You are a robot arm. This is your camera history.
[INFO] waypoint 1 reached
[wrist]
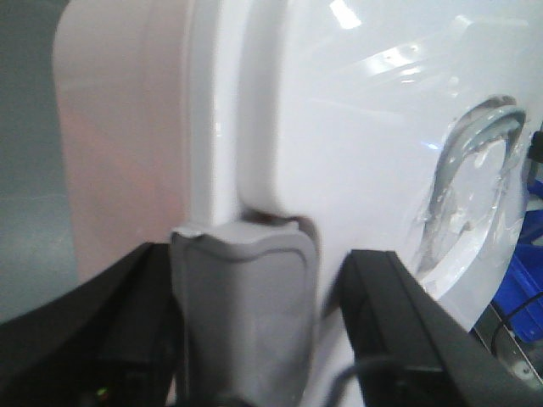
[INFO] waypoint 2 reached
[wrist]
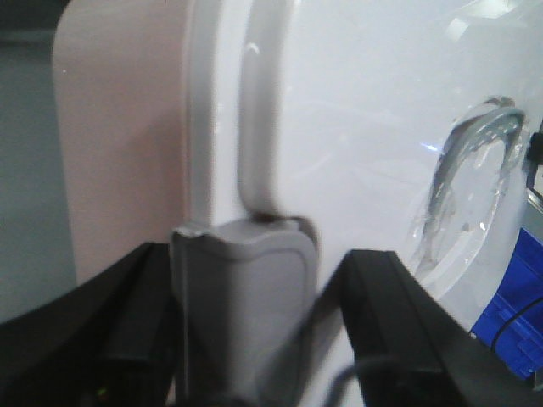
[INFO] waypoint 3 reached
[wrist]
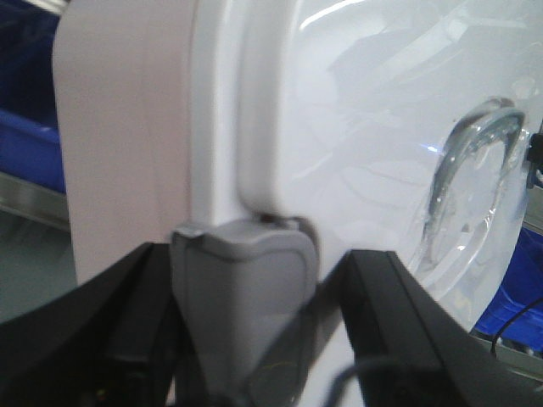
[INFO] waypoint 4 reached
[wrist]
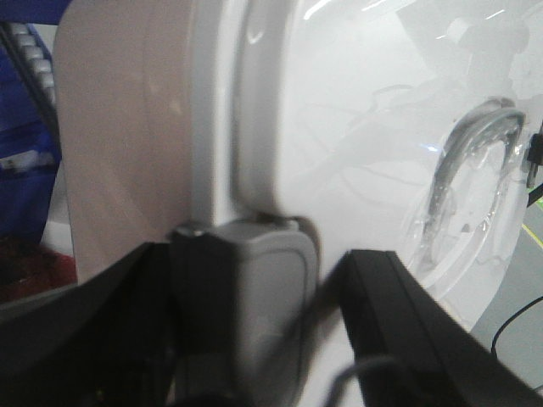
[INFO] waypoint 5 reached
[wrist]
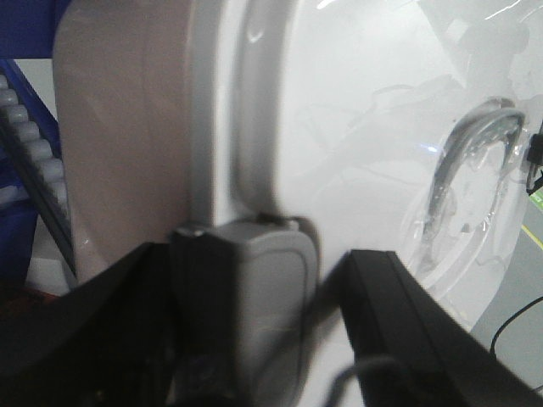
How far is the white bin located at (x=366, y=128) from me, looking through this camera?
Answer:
The distance between the lens and the white bin located at (x=366, y=128) is 0.112 m.
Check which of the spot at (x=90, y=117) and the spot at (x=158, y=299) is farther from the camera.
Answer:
Of the spot at (x=90, y=117) and the spot at (x=158, y=299), the one with the larger depth is the spot at (x=90, y=117).
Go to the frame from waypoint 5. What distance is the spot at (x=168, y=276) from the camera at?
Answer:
Relative to the camera, the spot at (x=168, y=276) sits at a depth of 0.094 m.
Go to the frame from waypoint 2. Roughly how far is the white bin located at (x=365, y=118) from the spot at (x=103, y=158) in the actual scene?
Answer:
Measured in 3D, the distance from the white bin located at (x=365, y=118) to the spot at (x=103, y=158) is 0.072 m.
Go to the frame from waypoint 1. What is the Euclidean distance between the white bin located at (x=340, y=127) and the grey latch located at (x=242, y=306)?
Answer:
The distance of the white bin located at (x=340, y=127) from the grey latch located at (x=242, y=306) is about 0.046 m.
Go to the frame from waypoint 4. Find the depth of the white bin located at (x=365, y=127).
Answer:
The white bin located at (x=365, y=127) sits 0.115 m from the camera.
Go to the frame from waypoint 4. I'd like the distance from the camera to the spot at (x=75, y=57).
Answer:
The estimated depth of the spot at (x=75, y=57) from the camera is 0.123 m.
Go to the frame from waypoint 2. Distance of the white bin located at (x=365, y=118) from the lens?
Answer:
The z-distance from the camera to the white bin located at (x=365, y=118) is 0.112 m.
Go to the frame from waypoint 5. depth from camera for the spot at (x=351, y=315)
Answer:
The camera is separated from the spot at (x=351, y=315) by 0.100 m.
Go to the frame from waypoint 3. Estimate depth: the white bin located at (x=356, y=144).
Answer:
The range from the camera to the white bin located at (x=356, y=144) is 0.113 m.
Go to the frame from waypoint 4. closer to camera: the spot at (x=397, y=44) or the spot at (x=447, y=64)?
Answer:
Between the spot at (x=397, y=44) and the spot at (x=447, y=64), the one more in the foreground is the spot at (x=397, y=44).
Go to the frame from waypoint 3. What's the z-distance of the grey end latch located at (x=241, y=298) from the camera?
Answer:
From the lens, the grey end latch located at (x=241, y=298) is about 0.087 m away.
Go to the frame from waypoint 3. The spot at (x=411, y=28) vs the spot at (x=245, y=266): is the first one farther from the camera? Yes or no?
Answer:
yes
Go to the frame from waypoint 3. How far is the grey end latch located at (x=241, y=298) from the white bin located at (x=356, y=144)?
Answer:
The grey end latch located at (x=241, y=298) and the white bin located at (x=356, y=144) are 0.052 m apart.
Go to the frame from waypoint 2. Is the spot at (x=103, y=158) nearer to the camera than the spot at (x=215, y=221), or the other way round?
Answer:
From the camera's viewpoint, the closer of the spot at (x=215, y=221) and the spot at (x=103, y=158) is the spot at (x=215, y=221).
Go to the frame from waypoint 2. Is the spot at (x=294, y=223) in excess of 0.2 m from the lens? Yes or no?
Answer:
no
